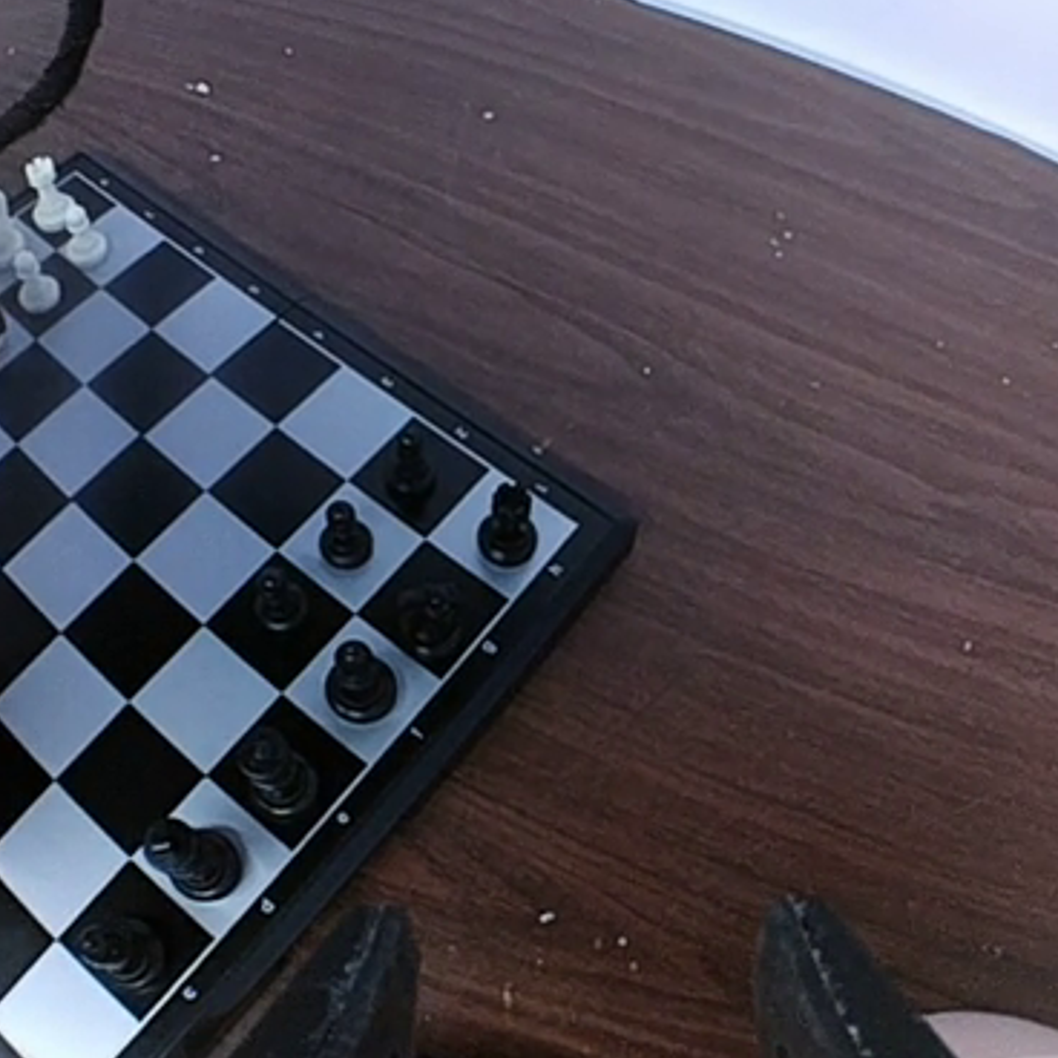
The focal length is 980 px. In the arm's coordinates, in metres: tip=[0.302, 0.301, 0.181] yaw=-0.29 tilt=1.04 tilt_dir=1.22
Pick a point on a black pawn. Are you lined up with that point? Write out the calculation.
Black pawn: at (363, 682)
Going straight down, the gripper lands at: (532, 1008)
Gap right in the image ≈ -0.045 m
Gap up in the image ≈ 0.080 m
Image right, in the arm's axes = (cos(yaw), sin(yaw)) = (cos(-0.29), sin(-0.29)) = (0.958, -0.286)
Image up, in the arm's axes = (-sin(yaw), cos(yaw)) = (0.286, 0.958)
Move = gap right × image right + gap up × image up = -0.045 × (0.958, -0.286) + 0.080 × (0.286, 0.958) = (-0.020, 0.090) m
Goal = tip + move = (0.302, 0.301) + (-0.020, 0.090) = (0.282, 0.391) m
Distance to move = √((-0.020)² + 0.090²) = 0.092 m
Lined up (within 0.02 m)? 0.092 ≥ 0.02, so no
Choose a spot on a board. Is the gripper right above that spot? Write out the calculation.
Board: at (150, 449)
Going straight down, the gripper lands at: (532, 1008)
Gap right in the image ≈ -0.123 m
Gap up in the image ≈ 0.158 m
Image right, in the arm's axes = (cos(yaw), sin(yaw)) = (cos(-0.29), sin(-0.29)) = (0.958, -0.286)
Image up, in the arm's axes = (-sin(yaw), cos(yaw)) = (0.286, 0.958)
Move = gap right × image right + gap up × image up = -0.123 × (0.958, -0.286) + 0.158 × (0.286, 0.958) = (-0.073, 0.187) m
Goal = tip + move = (0.302, 0.301) + (-0.073, 0.187) = (0.229, 0.488) m
Distance to move = √((-0.073)² + 0.187²) = 0.201 m
Lined up (within 0.02 m)? 0.201 ≥ 0.02, so no
